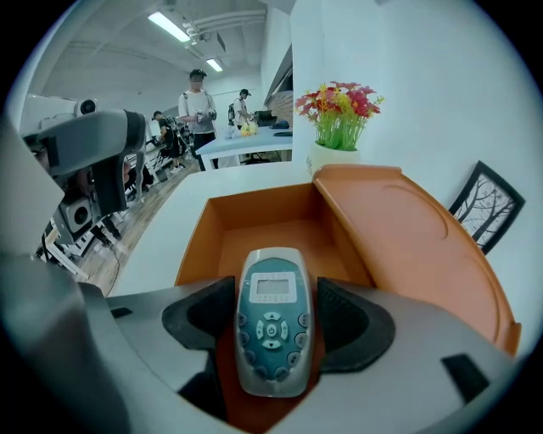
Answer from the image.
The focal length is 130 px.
[request] In this image, is the open orange container at column 254, row 207 over 30 cm away from the camera? Return a boolean.
[reply] False
[request] Looking at this photo, is the remote control at column 271, row 296 or the surface at column 335, row 125 farther from where the picture was taken?
[reply] The surface at column 335, row 125.
[request] Length of the straight line joining the remote control at column 271, row 296 and the open orange container at column 254, row 207? No need to be exact.
[reply] 10 cm.
[request] how far away is the surface at column 383, row 156 from the camera in this shot
No need to be exact.
[reply] 30 cm.
[request] How far away does the surface at column 248, row 148 sit from the point where this was shot? No need to be exact.
[reply] 77 cm.
[request] Now find how far the surface at column 271, row 313 is from the surface at column 248, row 148. No need to be exact.
[reply] 87 cm.
[request] The surface at column 349, row 204 or the surface at column 271, row 313: which one is farther away from the camera?
[reply] The surface at column 349, row 204.
[request] How far from the surface at column 335, row 125 is the surface at column 215, row 250? No need to be exact.
[reply] 26 cm.
